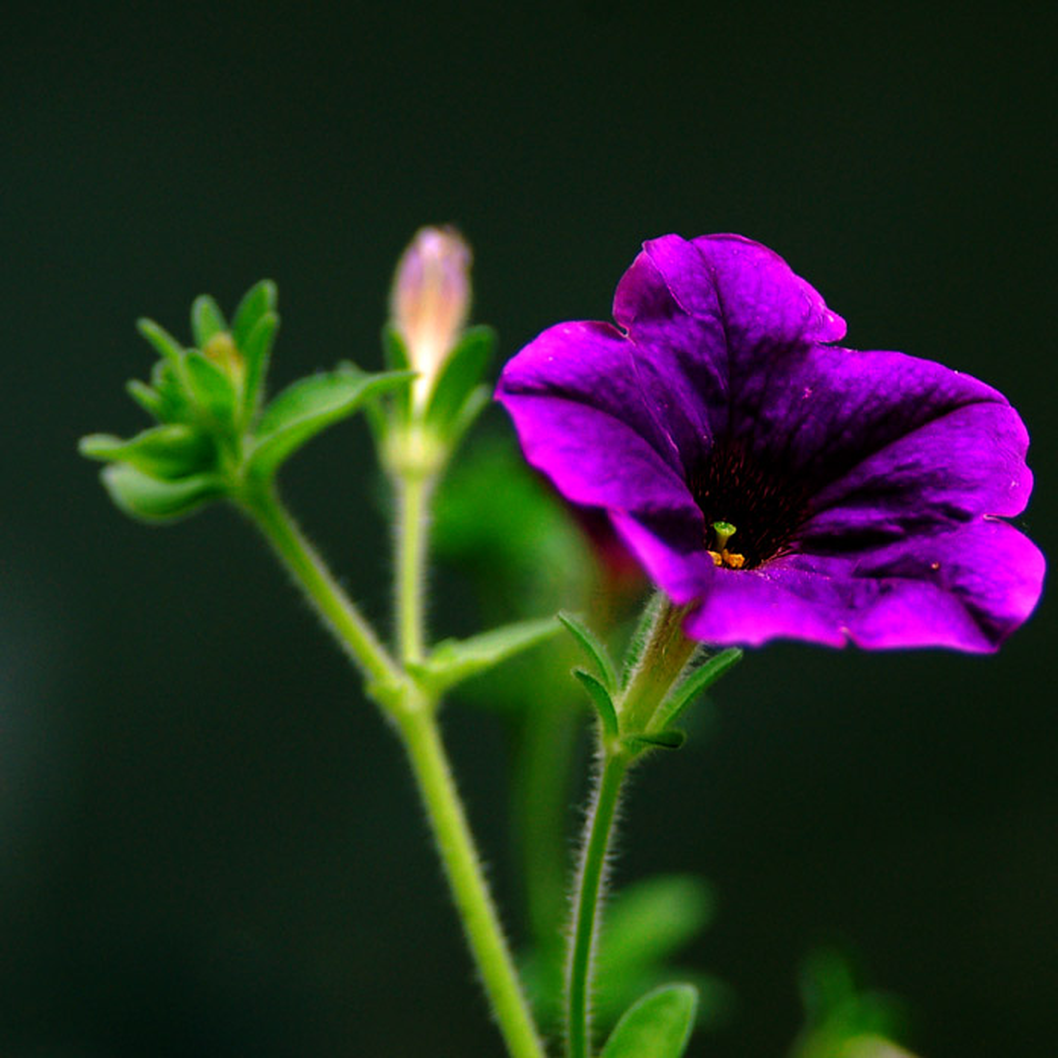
The front-to-back separation from the flower petal at column 883, row 595 back to the surface at column 163, row 443 is 3 centimetres.
The camera's distance to the petunia flower at column 780, row 458 comes out to 20 centimetres.
In the comparison between the surface at column 511, row 570 and the fuzzy stem at column 319, row 586, the closer to the camera is the fuzzy stem at column 319, row 586.
The vector from the flower bud at column 430, row 303 to the flower petal at column 883, row 595 has a length of 9 centimetres.
The flower bud at column 430, row 303 has a depth from the camera of 24 centimetres.
The depth of the surface at column 517, row 491 is 30 centimetres.
The estimated depth of the surface at column 199, row 380 from the camera is 21 centimetres.
